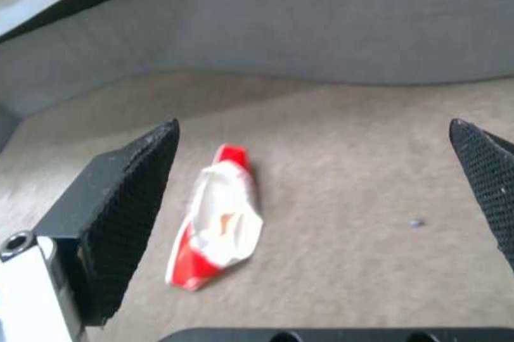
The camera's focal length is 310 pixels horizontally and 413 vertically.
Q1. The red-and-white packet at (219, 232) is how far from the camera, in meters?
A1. I'd estimate 0.41 meters.

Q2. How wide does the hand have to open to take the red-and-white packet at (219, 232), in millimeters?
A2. Around 99 millimeters across.

